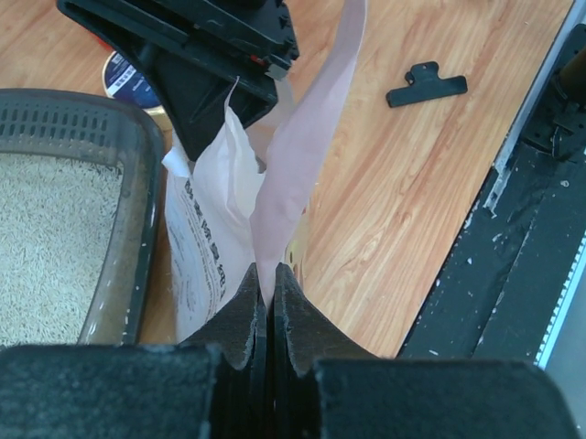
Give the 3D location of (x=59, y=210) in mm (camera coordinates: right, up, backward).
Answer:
(-252, 9, -414)

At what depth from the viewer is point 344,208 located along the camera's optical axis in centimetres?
44.4

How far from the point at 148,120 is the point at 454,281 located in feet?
1.17

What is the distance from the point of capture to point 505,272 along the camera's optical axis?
1.409ft

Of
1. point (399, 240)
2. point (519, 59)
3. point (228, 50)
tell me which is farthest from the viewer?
point (519, 59)

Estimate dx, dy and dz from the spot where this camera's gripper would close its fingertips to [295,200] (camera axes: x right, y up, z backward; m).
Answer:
(0.009, 0.026, 0.009)

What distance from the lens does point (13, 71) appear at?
1.548ft

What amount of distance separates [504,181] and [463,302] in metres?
0.15

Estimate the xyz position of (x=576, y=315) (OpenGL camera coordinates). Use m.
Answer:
(0.293, -0.099, -0.419)

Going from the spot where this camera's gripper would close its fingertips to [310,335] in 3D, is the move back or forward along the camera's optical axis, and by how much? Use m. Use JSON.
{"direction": "back", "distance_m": 0.067}

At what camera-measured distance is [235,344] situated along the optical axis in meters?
0.07

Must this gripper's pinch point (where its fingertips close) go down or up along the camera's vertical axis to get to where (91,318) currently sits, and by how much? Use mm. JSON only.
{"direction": "down", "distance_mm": 58}

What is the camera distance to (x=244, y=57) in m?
0.18

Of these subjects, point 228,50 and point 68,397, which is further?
point 228,50

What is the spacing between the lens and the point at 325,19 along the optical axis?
523mm

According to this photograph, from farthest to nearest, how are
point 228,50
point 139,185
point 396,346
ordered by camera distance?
1. point 396,346
2. point 139,185
3. point 228,50

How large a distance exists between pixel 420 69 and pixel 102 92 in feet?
1.27

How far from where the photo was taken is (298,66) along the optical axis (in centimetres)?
49.8

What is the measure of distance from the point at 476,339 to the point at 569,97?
313 mm

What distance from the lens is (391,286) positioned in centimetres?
42.1

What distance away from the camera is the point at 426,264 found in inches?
16.95

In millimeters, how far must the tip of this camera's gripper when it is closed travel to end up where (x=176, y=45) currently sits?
102

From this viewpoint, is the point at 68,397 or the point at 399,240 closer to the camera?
the point at 68,397

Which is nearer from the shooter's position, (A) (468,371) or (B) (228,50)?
(A) (468,371)

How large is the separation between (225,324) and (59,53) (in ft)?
1.77

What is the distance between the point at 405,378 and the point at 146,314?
1.323 feet

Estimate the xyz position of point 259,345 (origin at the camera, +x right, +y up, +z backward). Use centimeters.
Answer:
(-0.6, -2.4, -7.5)
